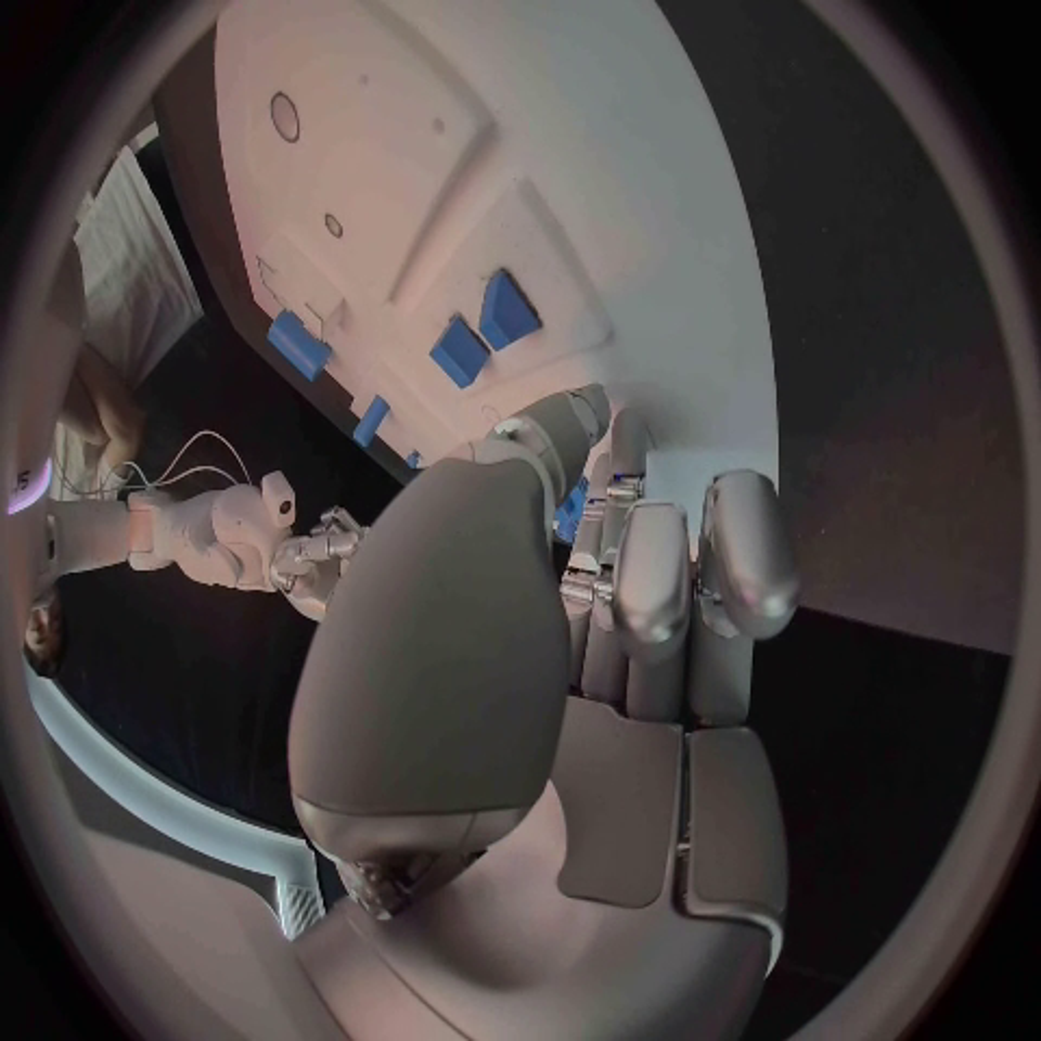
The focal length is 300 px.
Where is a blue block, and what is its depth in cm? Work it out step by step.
Pixel: (508, 315)
Edge pixels: (486, 290), (519, 338)
Span in the image = √((519 − 486)² + (338 − 290)²) = 58 px
Actual span ≈ 1.8 cm
Depth = focal length × actual span ÷ span in the image = 300 × 1.8 ÷ 58 = 9.3 cm
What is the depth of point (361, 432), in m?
0.224
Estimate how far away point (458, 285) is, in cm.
10.1
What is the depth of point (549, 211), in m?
0.069
